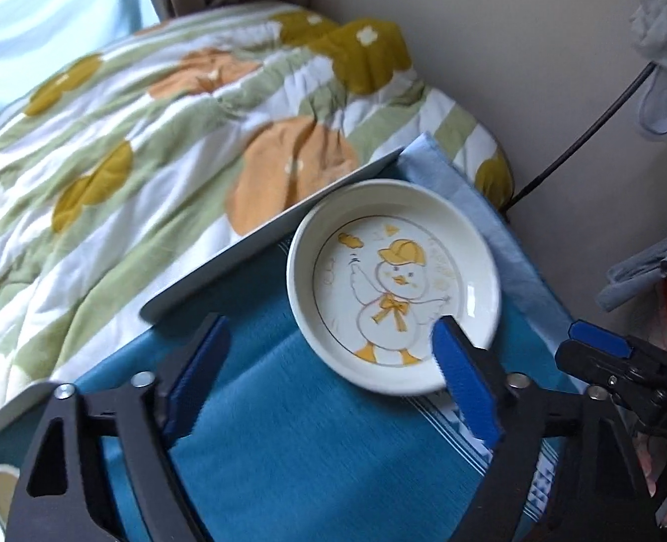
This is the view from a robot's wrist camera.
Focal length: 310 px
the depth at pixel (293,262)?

roughly 22.0 centimeters

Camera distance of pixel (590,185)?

roughly 62.0 centimeters

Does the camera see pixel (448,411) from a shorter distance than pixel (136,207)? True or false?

true

